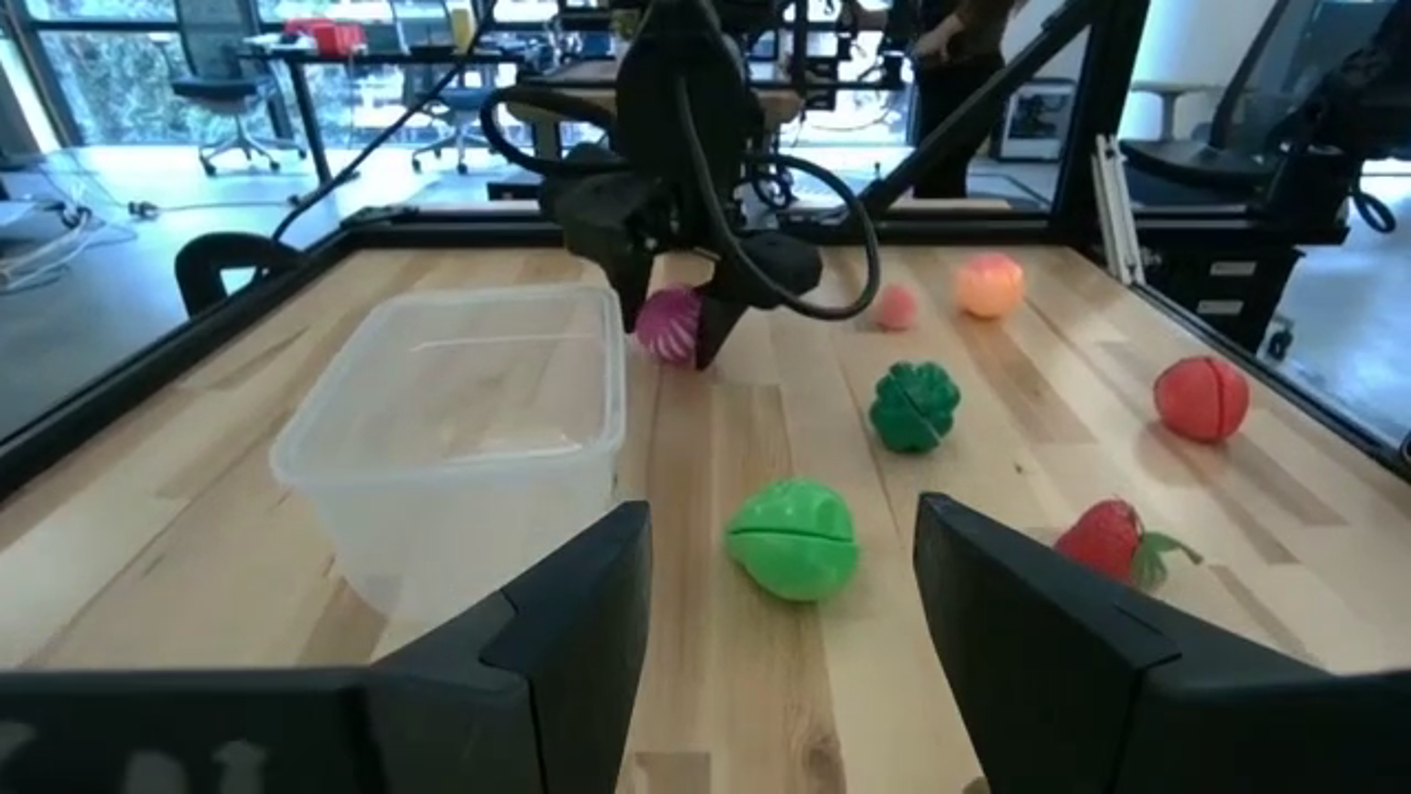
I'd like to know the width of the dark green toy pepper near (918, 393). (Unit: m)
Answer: roughly 0.043 m
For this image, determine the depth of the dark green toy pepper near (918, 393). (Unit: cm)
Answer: roughly 38.1 cm
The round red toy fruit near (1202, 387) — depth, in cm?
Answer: roughly 39.8 cm
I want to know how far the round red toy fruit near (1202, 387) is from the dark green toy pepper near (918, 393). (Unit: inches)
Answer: roughly 6.6 in
